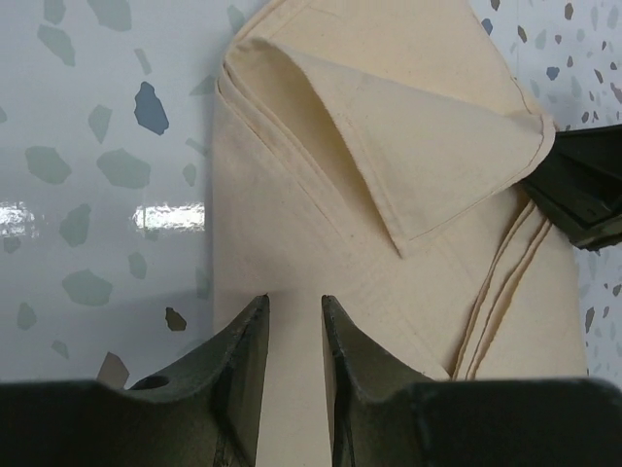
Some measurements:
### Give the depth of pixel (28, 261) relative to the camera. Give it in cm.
I'd say 14.0 cm.

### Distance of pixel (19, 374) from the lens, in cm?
Roughly 14.0 cm from the viewpoint.

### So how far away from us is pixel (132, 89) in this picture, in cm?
15.6 cm or so.

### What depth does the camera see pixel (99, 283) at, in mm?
About 152 mm.

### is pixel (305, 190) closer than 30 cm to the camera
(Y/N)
Y

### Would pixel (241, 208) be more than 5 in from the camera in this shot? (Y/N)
Y

